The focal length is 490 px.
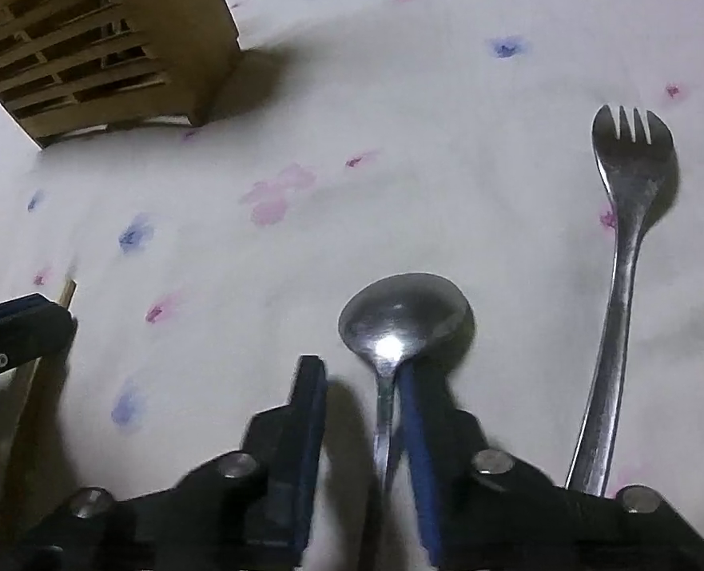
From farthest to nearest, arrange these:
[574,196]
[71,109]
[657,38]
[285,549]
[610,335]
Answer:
1. [71,109]
2. [657,38]
3. [574,196]
4. [610,335]
5. [285,549]

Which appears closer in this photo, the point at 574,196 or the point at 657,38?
the point at 574,196

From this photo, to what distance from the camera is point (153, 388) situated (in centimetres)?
14.9

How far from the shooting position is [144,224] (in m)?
0.190

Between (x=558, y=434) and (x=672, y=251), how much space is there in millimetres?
63

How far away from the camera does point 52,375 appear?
0.164m

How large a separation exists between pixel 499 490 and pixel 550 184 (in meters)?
0.104

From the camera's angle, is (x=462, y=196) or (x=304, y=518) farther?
(x=462, y=196)

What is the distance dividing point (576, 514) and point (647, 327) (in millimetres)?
69

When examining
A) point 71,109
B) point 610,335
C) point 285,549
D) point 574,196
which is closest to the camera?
point 285,549

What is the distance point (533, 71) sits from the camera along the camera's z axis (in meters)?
0.172

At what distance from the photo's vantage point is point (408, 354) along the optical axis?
0.411 ft

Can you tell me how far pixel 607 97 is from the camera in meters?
0.156

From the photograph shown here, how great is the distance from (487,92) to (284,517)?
0.162 m

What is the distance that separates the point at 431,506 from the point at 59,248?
0.202 m

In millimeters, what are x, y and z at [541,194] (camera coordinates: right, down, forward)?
(59, -28, 144)

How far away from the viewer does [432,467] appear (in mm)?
83

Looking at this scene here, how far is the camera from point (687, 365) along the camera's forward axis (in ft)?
0.349

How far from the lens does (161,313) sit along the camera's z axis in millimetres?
164

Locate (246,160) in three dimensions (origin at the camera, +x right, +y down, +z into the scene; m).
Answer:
(-0.043, -0.050, 0.191)

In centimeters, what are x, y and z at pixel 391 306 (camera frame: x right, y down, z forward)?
(1.1, 0.6, 13.6)

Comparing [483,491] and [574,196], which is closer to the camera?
[483,491]

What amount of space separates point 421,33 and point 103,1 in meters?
0.143
